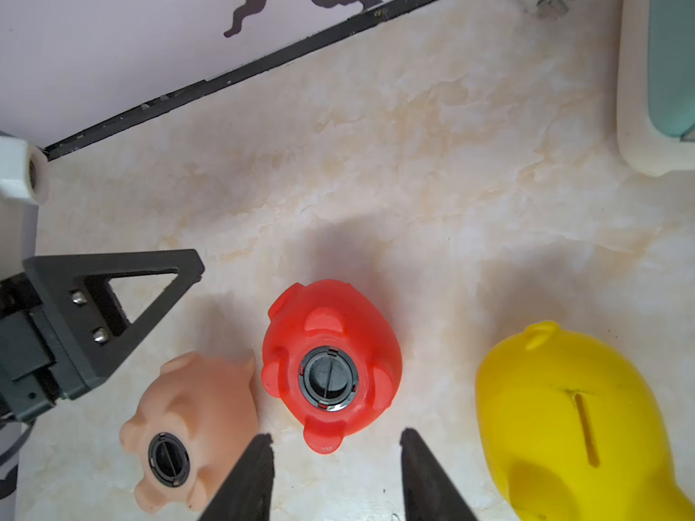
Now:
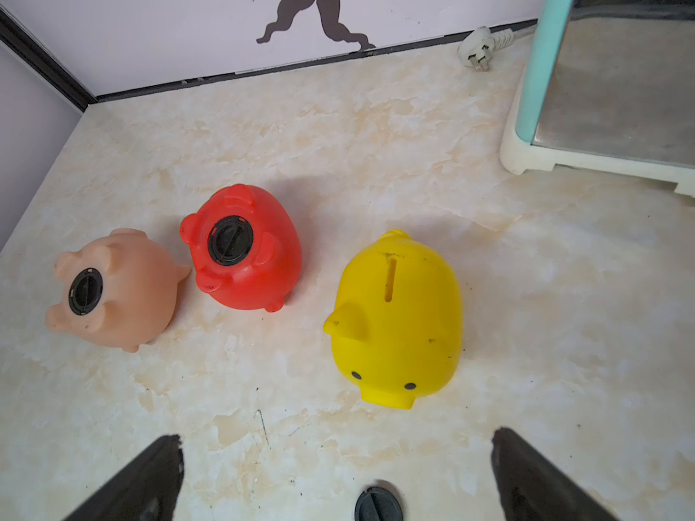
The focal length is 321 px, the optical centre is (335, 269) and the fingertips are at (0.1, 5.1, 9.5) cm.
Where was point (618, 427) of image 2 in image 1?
out of view
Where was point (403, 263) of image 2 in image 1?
[595, 402]
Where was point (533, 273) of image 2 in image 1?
out of view
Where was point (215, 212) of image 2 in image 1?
[296, 344]
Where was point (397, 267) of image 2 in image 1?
[589, 409]
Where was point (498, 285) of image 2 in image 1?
[652, 326]
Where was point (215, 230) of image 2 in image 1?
[305, 367]
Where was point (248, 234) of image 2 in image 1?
[348, 367]
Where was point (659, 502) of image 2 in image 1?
out of view
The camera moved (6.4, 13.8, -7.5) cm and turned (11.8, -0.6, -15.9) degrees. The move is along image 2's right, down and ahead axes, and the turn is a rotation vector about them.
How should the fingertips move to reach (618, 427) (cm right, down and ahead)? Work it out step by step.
Same point in image 1: out of view, so can't triangulate
Depth by eye ≈ 23.1 cm
Right of the camera ≈ 20.5 cm
Down from the camera ≈ 10.7 cm
From the fingertips = (right, down, depth) - fingertips = (20.5, 10.7, 23.1) - (0.1, 5.1, 9.5) = (20.4, 5.6, 13.6) cm
If I closed now, would that point be between the fingertips? no
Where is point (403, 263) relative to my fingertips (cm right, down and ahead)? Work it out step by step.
Same point in image 1: (595, 402)
Lens distortion: small
Without the rotation = (595, 402) rotated by (-11.8, 0.6, 15.9) degrees = (576, 571)
Parallax in y = 571 - 263 = 308 px
Pixels from centre = 571 - 269 = 302 px
Depth = (focal length · move down - pixels from centre · move ahead) / parallax = (321 · 13.8 - 302 · (-7.5)) / 308 = (4429.8 - (-2265)) / 308 = 6694.8 / 308 = 21.7 cm
Right of the camera = (x - centre x) · depth / focal length = (403 - 335) · 21.7 / 321 = 4.6 cm
Down from the camera = (y - centre y) · depth / focal length = (263 - 269) · 21.7 / 321 = -0.4 cm
From the fingertips = (right, down, depth) - fingertips = (4.6, -0.4, 21.7) - (0.1, 5.1, 9.5) = (4.5, -5.5, 12.2) cm
If I closed now, would that point be between the fingertips? no
